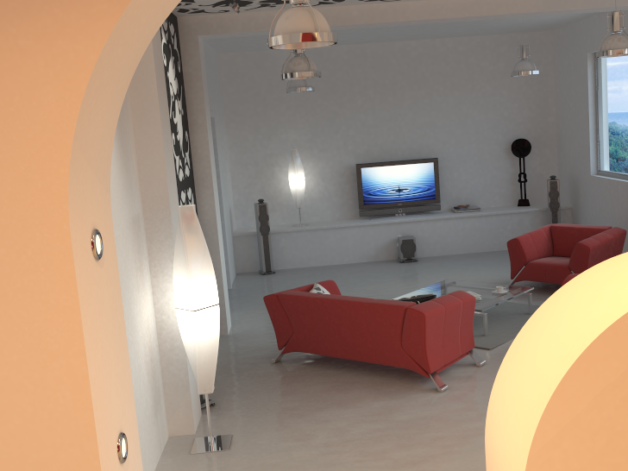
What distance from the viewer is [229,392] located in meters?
6.79

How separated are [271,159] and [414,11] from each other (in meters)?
4.96

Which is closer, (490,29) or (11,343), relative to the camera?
(11,343)

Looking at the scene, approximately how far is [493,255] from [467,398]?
6158 mm

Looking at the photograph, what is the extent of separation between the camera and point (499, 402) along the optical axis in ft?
9.08

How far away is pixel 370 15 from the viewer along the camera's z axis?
27.0ft

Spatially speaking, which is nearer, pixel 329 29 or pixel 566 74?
pixel 329 29

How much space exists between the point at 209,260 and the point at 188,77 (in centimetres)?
343

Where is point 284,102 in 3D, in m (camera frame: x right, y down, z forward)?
(-0.48, -2.18, 12.57)

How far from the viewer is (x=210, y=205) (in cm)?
848

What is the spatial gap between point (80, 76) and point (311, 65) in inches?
196

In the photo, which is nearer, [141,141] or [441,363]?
[141,141]

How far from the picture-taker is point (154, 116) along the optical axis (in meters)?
5.57

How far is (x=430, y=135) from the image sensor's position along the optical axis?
12688mm

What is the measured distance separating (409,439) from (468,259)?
22.2 feet

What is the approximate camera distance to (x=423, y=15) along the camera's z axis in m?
8.22

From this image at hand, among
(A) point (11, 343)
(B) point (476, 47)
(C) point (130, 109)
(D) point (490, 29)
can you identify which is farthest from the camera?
(B) point (476, 47)

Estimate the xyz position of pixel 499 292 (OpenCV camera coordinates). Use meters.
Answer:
(2.04, 0.62, 8.29)

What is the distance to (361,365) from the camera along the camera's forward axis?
23.6 feet

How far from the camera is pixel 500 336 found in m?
7.67

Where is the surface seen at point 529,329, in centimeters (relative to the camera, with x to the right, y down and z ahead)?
(80, 35, 279)

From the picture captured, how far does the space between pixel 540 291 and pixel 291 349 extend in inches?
147

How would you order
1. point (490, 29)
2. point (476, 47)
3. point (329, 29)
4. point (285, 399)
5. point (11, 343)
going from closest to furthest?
point (11, 343)
point (329, 29)
point (285, 399)
point (490, 29)
point (476, 47)
